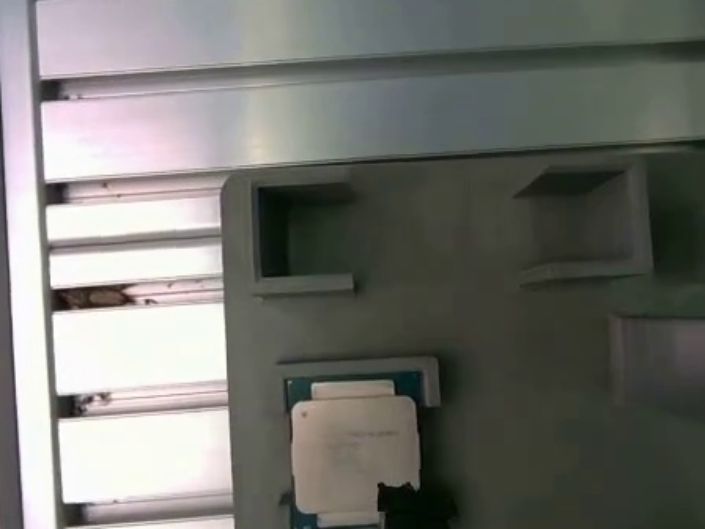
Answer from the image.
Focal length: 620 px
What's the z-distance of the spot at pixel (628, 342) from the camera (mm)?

216 millimetres

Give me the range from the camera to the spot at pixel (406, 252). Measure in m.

0.229 metres

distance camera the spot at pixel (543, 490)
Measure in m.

0.224 metres

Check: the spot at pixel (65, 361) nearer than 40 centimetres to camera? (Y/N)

Y

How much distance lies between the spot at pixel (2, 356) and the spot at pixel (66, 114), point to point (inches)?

3.7 inches

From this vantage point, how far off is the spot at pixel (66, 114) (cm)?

23.9 centimetres

